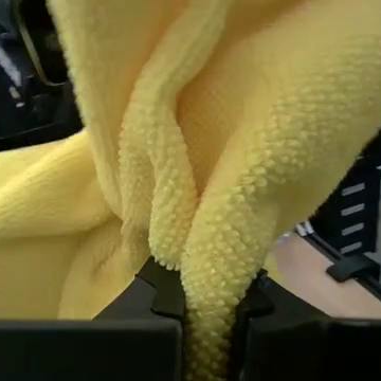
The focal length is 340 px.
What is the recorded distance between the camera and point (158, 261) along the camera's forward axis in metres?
0.08

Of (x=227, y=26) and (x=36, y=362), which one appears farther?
(x=227, y=26)

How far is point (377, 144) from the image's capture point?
25.21 inches

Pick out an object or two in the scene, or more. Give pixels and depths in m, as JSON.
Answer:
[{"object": "yellow towel", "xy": [203, 302], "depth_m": 0.072}]

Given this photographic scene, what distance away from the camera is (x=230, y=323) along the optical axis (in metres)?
0.07

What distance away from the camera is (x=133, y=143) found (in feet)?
0.31

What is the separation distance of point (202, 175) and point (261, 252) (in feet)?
0.09

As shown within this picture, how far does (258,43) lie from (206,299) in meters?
0.07

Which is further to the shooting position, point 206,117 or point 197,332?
point 206,117

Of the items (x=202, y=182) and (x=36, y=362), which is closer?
(x=36, y=362)

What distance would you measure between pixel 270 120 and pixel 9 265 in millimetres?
95

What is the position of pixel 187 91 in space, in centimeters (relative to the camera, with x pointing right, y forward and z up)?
(-0.1, 9.6, 2.7)

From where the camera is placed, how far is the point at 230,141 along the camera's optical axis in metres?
0.09

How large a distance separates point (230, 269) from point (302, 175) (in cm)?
2.8

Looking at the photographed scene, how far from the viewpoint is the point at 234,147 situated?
0.284ft

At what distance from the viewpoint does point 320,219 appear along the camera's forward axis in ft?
2.13

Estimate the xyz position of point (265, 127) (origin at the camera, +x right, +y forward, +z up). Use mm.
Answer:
(17, 82, 15)

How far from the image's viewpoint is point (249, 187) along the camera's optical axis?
80 mm
